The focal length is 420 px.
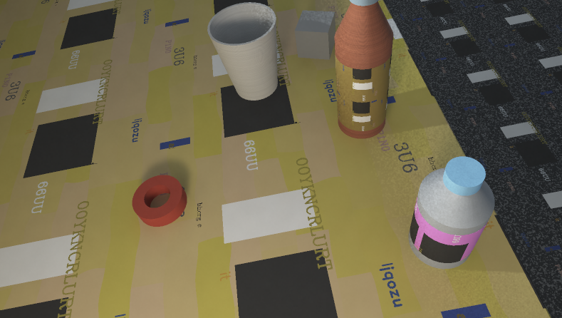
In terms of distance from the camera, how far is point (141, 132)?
23.26 inches

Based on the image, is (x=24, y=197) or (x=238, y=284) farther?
(x=24, y=197)

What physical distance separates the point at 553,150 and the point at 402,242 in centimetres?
126.8

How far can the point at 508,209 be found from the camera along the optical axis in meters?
1.321

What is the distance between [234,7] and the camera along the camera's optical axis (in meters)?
0.556

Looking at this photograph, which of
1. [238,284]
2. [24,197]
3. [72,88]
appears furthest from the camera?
[72,88]

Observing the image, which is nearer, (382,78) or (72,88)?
(382,78)

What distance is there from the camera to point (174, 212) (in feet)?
1.599

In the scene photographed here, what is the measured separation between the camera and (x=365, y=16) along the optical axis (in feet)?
1.330

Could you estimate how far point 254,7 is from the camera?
0.555 metres

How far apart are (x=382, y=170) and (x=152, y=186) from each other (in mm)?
277

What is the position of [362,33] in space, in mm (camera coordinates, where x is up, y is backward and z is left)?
(124, -414, -80)

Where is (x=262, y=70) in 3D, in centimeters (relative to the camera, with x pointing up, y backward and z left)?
(11.7, -55.0, 2.4)

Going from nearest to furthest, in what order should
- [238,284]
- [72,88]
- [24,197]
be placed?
[238,284] → [24,197] → [72,88]

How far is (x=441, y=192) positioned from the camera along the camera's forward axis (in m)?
0.352

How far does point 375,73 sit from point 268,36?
14.8 cm

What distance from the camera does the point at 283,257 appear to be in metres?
0.451

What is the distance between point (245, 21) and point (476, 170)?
1.212 feet

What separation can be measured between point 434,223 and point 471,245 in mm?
55

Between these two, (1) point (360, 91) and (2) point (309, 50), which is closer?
(1) point (360, 91)

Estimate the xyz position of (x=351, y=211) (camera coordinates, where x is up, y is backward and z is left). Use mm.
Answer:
(-59, -472, -79)

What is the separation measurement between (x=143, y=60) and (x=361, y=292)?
1.651ft

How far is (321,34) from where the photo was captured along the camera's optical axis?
1.948 feet
